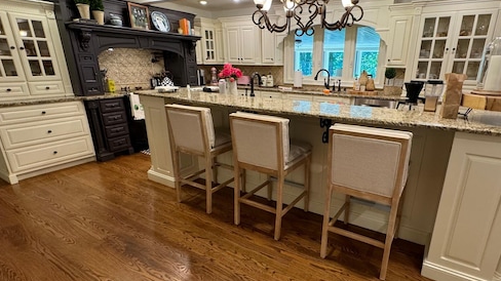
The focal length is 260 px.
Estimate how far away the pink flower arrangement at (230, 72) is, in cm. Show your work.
Edge pixels: (218, 74), (242, 74)
True size ≈ 24.7 cm
Size in the image = 242 - 218 = 24 px
Distance from the camera = focal length * true size / size in the image = 260 * 24.7 / 24 = 267.6 cm
